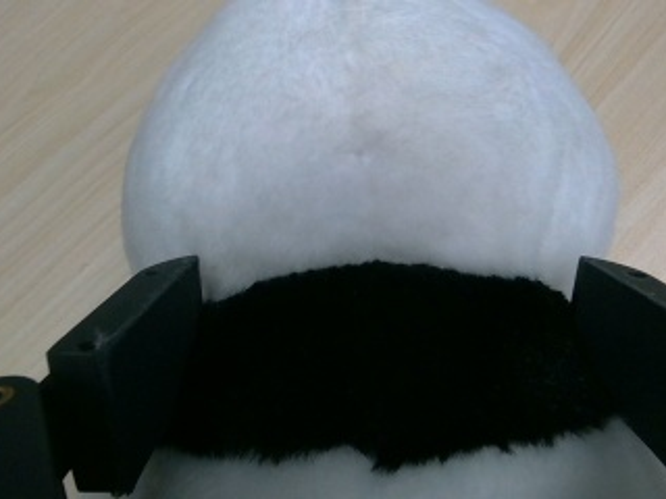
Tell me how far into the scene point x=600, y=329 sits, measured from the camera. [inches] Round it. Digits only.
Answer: 3
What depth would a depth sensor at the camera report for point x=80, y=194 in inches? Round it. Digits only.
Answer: 9
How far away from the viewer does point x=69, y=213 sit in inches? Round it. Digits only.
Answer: 9
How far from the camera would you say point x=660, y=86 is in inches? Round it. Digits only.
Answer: 8
